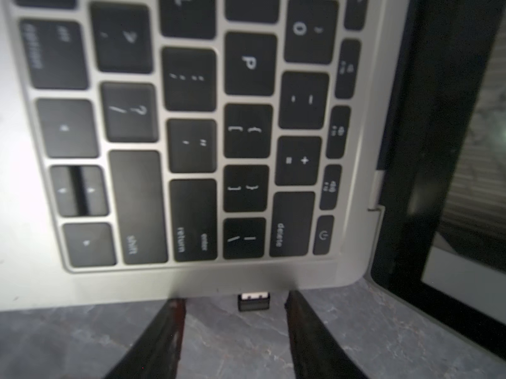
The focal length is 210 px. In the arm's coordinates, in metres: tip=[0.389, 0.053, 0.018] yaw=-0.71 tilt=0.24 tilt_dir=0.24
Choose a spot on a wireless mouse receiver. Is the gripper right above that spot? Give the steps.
Wireless mouse receiver: pixel (253, 301)
Going straight down, the gripper lands at: (234, 302)
Error right in the image ≈ 0.009 m
Error up in the image ≈ 0.002 m
Image right, in the arm's axes = (cos(yaw), sin(yaw)) = (cos(-0.71), sin(-0.71)) = (0.758, -0.652)
Image up, in the arm's axes = (-sin(yaw), cos(yaw)) = (0.652, 0.758)
Move = error right × image right + error up × image up = 0.009 × (0.758, -0.652) + 0.002 × (0.652, 0.758) = (0.008, -0.004) m
Target = tip + move = (0.389, 0.053) + (0.008, -0.004) = (0.397, 0.049) m
Distance to move = √(0.008² + (-0.004)²) = 0.009 m
Lined up (within 0.02 m)? 0.009 < 0.02, so yes
